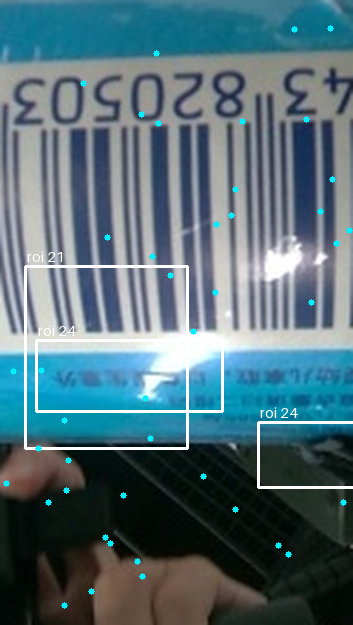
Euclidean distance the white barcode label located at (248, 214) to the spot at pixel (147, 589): 14 centimetres
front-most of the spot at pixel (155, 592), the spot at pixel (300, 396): the spot at pixel (300, 396)
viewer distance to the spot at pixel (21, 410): 7 centimetres
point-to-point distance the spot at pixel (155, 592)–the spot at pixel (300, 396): 12 centimetres
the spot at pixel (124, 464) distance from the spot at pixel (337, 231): 46 centimetres
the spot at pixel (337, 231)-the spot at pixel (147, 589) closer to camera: the spot at pixel (337, 231)
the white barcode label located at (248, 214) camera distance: 5 centimetres
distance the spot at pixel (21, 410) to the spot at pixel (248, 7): 5 centimetres
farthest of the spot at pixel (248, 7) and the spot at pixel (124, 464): the spot at pixel (124, 464)
